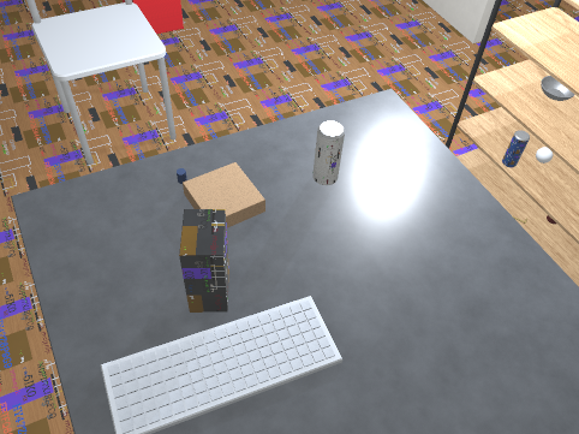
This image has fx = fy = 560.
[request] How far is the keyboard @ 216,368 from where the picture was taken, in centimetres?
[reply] I'd say 87.3 cm.
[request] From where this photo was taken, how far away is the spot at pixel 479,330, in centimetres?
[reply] Approximately 95.6 cm.
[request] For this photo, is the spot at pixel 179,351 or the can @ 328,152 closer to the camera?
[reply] The spot at pixel 179,351 is in front.
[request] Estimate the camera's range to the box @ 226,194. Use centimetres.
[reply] Around 108.8 cm.
